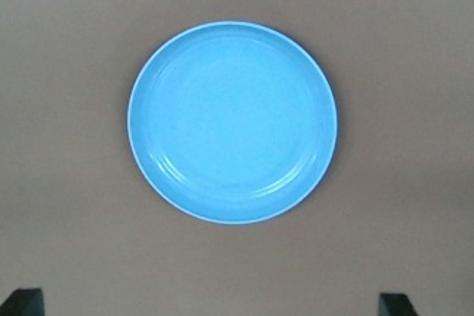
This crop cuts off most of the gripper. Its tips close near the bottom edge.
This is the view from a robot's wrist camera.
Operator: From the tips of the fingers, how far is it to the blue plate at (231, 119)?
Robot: Roughly 15.5 in.
